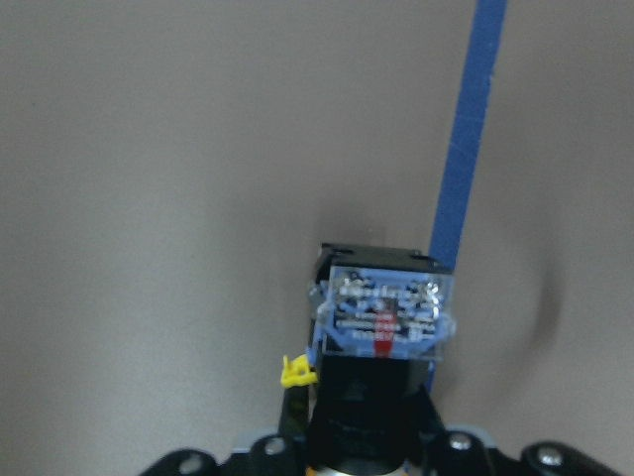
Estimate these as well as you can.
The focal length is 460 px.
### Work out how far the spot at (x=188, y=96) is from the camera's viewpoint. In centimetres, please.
15.6

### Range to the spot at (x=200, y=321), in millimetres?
163

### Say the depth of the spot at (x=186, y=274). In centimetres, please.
16.2

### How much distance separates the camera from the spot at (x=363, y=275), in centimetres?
11.7

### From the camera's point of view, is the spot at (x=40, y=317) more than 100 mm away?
yes

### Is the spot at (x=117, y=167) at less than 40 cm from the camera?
yes

